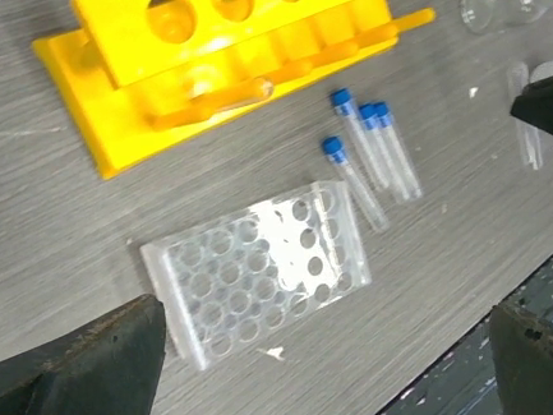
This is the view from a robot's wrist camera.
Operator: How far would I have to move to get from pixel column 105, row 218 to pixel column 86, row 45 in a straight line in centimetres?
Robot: ~9.4 cm
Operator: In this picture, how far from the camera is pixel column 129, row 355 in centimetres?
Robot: ~12.6 cm
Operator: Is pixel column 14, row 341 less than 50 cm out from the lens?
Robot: Yes
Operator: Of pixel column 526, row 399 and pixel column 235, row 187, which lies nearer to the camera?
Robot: Pixel column 526, row 399
